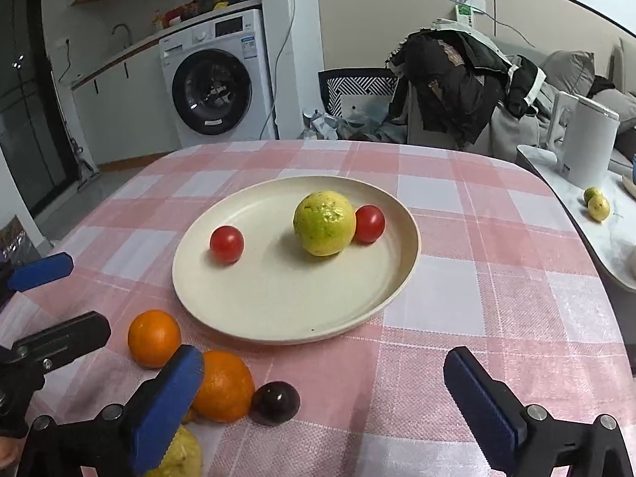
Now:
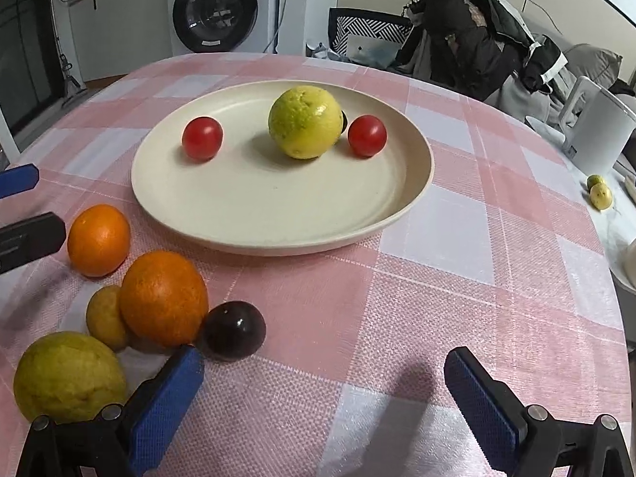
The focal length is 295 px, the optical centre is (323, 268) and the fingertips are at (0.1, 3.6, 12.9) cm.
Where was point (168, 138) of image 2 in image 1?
[198, 244]
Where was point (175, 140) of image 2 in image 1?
[204, 246]
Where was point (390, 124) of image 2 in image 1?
[385, 208]
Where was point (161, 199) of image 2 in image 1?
[202, 302]
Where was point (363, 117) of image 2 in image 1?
[364, 207]
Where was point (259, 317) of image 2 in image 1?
[294, 391]
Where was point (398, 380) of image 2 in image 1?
[405, 425]
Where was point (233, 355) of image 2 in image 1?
[277, 421]
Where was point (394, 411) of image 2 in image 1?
[405, 449]
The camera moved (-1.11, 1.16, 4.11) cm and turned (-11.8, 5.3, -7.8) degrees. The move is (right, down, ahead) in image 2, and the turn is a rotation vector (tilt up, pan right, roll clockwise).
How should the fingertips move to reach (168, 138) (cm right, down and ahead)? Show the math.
In image 1: (198, 244)
Lens distortion: too large to triangulate
Depth ≈ 18.7 cm
Right of the camera ≈ -11.9 cm
Down from the camera ≈ -9.9 cm
Offset = (right, down, depth) - fingertips = (-11.9, -9.9, 18.7) - (0.1, 3.6, 12.9) = (-12.0, -13.5, 5.8) cm
Would closing now pinch that exact spot? no
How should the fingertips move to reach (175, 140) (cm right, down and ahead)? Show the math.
In image 1: (204, 246)
Lens distortion: too large to triangulate
Depth ≈ 19.1 cm
Right of the camera ≈ -11.4 cm
Down from the camera ≈ -9.8 cm
Offset = (right, down, depth) - fingertips = (-11.4, -9.8, 19.1) - (0.1, 3.6, 12.9) = (-11.5, -13.4, 6.2) cm
Would closing now pinch that exact spot? no
